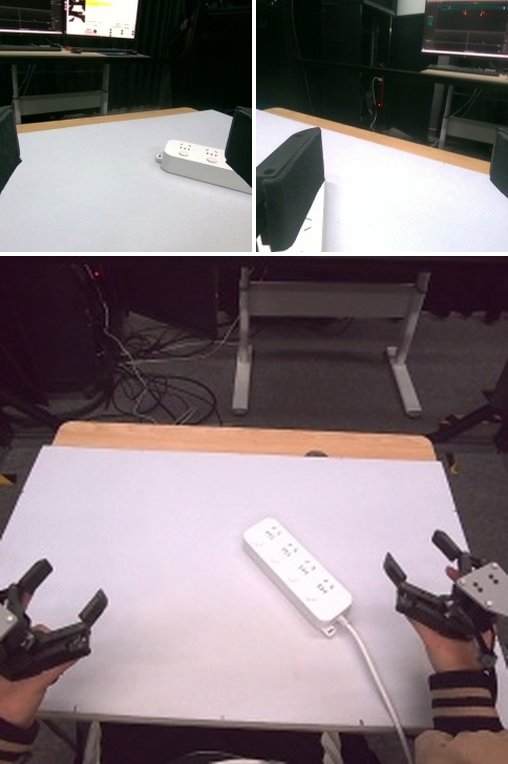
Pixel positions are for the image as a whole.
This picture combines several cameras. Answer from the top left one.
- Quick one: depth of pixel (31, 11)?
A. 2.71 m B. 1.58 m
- B
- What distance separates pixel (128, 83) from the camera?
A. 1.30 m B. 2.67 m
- B
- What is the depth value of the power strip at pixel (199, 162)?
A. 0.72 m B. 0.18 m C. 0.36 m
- C
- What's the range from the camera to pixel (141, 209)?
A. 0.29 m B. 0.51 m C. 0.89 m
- A
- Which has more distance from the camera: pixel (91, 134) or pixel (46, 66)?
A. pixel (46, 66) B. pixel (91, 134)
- A
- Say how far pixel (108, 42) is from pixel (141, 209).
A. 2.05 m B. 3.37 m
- A
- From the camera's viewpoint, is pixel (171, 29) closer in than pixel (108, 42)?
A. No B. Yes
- A
